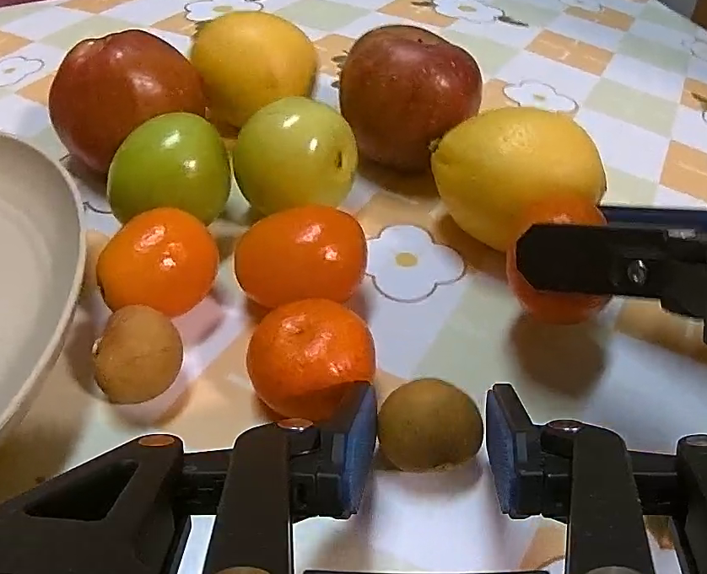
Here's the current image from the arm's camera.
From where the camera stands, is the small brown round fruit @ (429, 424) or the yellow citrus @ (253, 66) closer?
small brown round fruit
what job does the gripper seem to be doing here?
picking up a small brown fruit
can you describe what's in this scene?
a bunch of fruit in red, yellow, green, orange and brown sits on a checkered tablecloth with white flowers on it. part of a pale dish shows at the left edge. black gripper parts reach in from the bottom and the right.
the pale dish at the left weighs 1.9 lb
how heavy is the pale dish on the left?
1.9 lb
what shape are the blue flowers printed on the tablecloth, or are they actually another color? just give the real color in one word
white
